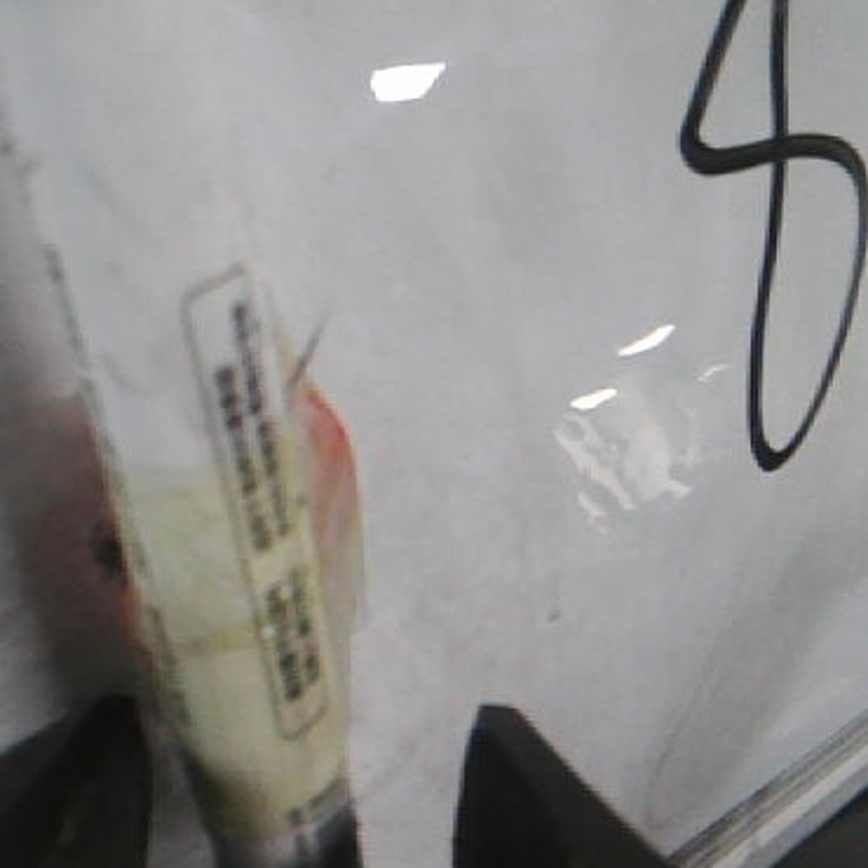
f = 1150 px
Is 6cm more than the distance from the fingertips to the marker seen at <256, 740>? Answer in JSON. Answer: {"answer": true}
